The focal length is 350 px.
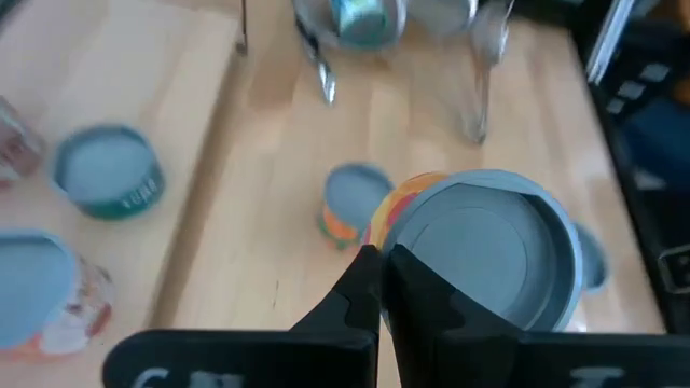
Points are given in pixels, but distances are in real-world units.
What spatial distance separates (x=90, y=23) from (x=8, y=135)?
167 mm

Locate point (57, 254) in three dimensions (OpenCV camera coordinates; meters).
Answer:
(-0.158, 0.031, 0.188)

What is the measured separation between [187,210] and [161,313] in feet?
0.295

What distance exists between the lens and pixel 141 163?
0.815ft

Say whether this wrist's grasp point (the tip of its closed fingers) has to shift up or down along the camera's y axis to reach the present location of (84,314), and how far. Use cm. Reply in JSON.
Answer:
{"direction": "down", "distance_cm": 4.8}

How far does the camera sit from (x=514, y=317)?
12.5 centimetres

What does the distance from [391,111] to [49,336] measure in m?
0.368

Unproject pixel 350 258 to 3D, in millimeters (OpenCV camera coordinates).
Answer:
(3, 56, 326)

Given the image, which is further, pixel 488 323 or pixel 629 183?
pixel 629 183

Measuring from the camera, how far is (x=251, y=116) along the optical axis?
0.379 meters

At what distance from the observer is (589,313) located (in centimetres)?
35.1

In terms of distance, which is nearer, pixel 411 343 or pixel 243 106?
pixel 411 343

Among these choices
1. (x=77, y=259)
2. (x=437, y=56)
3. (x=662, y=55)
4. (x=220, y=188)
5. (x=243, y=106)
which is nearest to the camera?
(x=77, y=259)

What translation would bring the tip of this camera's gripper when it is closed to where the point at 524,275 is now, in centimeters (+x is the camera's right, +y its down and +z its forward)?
(5.4, 0.9, 1.6)

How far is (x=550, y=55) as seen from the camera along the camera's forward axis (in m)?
0.558

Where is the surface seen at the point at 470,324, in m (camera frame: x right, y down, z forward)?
(0.021, 0.022, 0.060)

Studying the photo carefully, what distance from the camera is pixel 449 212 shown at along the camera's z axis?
0.390ft

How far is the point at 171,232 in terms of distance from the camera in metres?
0.259

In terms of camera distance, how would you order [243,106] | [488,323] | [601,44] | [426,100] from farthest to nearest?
[601,44]
[426,100]
[243,106]
[488,323]

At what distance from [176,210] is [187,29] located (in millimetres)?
208

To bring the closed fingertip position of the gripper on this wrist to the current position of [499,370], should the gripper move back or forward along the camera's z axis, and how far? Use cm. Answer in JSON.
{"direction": "back", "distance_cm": 7.0}

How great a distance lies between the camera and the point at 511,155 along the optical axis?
43.4cm

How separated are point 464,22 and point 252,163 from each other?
37.0 centimetres

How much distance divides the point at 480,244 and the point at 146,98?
0.312 metres

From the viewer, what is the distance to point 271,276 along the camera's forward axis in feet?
0.995

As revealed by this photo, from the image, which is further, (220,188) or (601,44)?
(601,44)

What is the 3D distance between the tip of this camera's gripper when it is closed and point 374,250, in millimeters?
10
